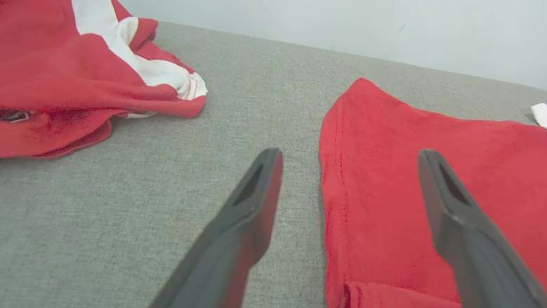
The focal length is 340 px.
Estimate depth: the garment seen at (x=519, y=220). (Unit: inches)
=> about 8.5 in
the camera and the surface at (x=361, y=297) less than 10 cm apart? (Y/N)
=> N
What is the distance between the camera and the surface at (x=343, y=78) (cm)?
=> about 35.4 cm
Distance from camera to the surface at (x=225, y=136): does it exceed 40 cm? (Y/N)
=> N
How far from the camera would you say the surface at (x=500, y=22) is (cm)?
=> about 56.1 cm
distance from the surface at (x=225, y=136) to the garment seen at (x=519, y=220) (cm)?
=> about 22.3 cm
